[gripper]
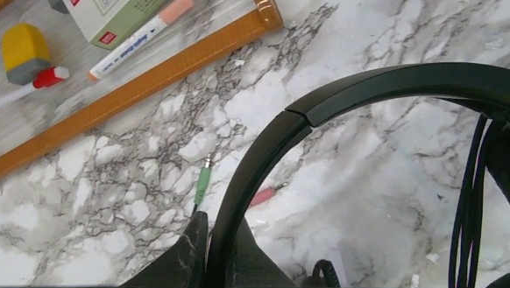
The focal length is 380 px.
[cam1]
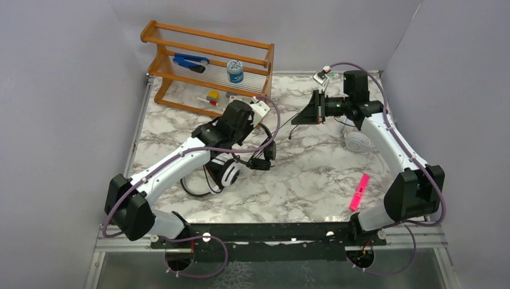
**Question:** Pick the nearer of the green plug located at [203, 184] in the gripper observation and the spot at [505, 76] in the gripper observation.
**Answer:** the spot at [505, 76] in the gripper observation

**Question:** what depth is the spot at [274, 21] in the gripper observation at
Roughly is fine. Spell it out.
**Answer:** thirty centimetres

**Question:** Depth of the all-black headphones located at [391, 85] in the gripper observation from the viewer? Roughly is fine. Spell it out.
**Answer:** ten centimetres

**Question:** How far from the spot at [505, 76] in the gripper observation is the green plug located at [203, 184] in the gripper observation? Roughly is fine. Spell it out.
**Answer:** twenty-seven centimetres

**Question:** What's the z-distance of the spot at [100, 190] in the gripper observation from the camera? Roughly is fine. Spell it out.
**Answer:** thirty-eight centimetres

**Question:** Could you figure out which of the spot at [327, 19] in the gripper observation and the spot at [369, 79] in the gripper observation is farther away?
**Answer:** the spot at [327, 19] in the gripper observation

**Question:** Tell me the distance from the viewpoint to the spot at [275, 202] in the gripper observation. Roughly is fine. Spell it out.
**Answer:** thirty-three centimetres

